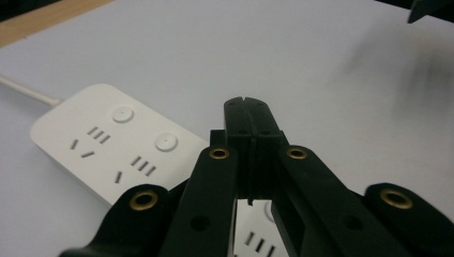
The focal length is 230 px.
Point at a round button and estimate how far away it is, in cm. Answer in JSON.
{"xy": [166, 141], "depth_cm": 15.9}
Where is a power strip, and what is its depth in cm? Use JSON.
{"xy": [123, 148], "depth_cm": 15.6}
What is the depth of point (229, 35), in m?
0.306
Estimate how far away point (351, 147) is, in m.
0.205
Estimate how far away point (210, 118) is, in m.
0.215
